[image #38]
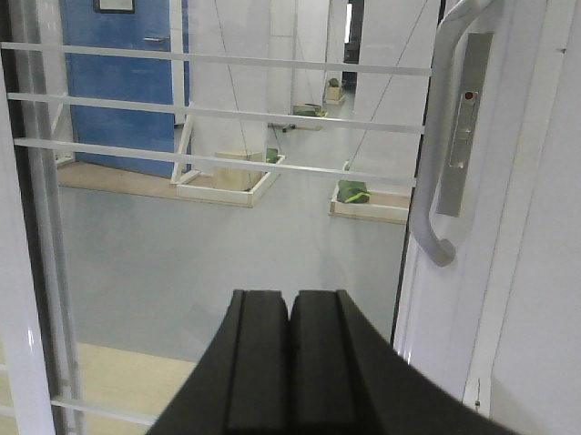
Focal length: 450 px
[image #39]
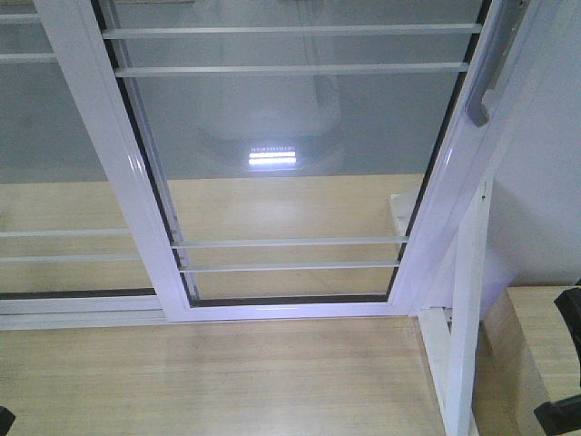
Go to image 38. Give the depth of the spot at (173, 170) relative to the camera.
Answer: From the lens, the spot at (173, 170) is about 641 millimeters away.
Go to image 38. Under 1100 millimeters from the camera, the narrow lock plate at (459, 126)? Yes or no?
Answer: Yes
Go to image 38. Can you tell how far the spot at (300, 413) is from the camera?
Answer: Measured from the camera, the spot at (300, 413) is 75 millimeters away.
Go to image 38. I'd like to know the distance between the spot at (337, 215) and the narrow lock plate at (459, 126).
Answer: A string stretched from the spot at (337, 215) to the narrow lock plate at (459, 126) would measure 192 millimeters.
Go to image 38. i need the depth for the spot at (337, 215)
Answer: Along the camera's viewing axis, the spot at (337, 215) is 619 millimeters out.
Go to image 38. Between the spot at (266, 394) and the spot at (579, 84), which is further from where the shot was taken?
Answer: For the spot at (579, 84) versus the spot at (266, 394), the deeper object is the spot at (579, 84).
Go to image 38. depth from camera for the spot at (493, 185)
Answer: The range from the camera to the spot at (493, 185) is 554 millimeters.
